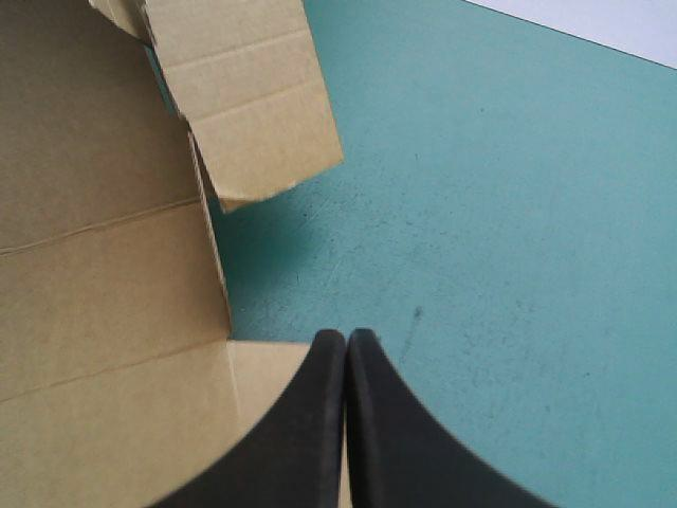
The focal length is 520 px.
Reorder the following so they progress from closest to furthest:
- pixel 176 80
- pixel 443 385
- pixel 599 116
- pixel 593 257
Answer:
pixel 176 80
pixel 443 385
pixel 593 257
pixel 599 116

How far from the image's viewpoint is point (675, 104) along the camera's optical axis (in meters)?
0.533

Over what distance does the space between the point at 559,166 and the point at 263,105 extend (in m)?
0.332

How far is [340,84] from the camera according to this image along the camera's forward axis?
0.490 metres

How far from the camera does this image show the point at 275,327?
38.0 centimetres

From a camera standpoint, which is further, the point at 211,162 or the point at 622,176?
the point at 622,176

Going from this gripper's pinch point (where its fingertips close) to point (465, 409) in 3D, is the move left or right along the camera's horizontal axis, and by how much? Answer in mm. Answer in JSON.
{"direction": "right", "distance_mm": 89}

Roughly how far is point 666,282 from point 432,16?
0.335 metres

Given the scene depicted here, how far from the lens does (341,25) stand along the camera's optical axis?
523 mm

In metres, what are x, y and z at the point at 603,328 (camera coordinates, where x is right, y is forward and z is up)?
(0.206, 0.410, -0.077)

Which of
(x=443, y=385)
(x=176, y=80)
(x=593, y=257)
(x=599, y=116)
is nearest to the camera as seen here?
(x=176, y=80)

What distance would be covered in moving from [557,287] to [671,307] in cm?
9.4

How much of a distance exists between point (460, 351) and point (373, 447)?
33.1 centimetres

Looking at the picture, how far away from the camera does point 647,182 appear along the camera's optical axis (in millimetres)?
481

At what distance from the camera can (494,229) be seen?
17.31 inches

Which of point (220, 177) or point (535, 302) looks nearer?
point (220, 177)

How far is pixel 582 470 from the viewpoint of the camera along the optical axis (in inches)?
14.18

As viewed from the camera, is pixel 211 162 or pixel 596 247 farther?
pixel 596 247

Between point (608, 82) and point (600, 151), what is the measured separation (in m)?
0.093

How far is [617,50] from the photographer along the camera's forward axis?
0.557 metres

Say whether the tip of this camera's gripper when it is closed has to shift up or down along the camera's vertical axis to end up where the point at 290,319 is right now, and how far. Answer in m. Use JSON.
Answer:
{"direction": "down", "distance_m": 0.034}

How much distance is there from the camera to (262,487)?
6.3cm

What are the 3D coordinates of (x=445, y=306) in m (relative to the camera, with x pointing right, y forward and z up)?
(0.083, 0.403, -0.059)

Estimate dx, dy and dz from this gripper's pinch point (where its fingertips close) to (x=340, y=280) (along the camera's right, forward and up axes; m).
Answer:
(0.000, 0.280, -0.008)

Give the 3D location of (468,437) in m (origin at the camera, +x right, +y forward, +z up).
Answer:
(0.089, 0.361, -0.143)

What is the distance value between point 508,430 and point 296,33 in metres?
0.296

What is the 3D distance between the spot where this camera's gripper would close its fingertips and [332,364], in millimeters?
24
